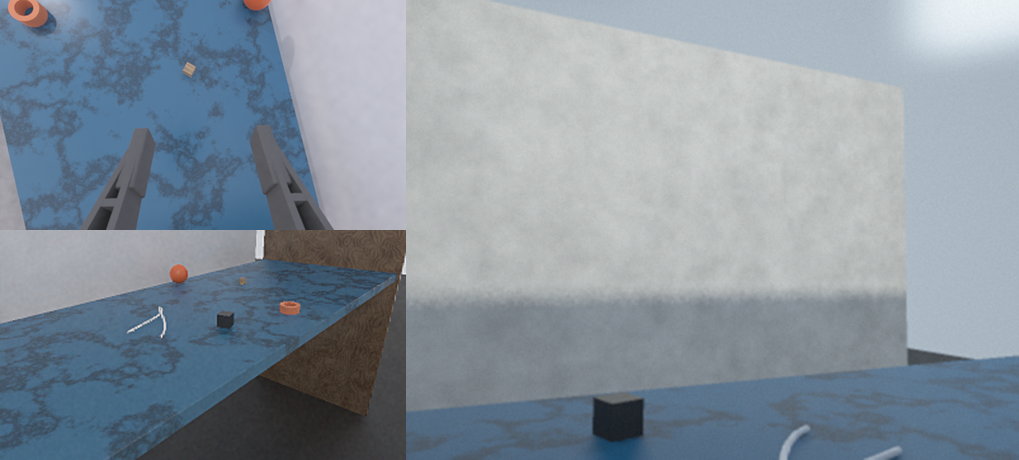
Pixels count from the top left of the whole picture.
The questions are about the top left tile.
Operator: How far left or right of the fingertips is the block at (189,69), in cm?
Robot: About 2.3 cm left.
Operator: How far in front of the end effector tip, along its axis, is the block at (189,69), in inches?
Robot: About 9.0 in along the axis.
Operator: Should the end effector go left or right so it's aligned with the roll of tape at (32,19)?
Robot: Left, no doubt.
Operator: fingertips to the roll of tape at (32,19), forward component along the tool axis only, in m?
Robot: That'd be 0.277 m.
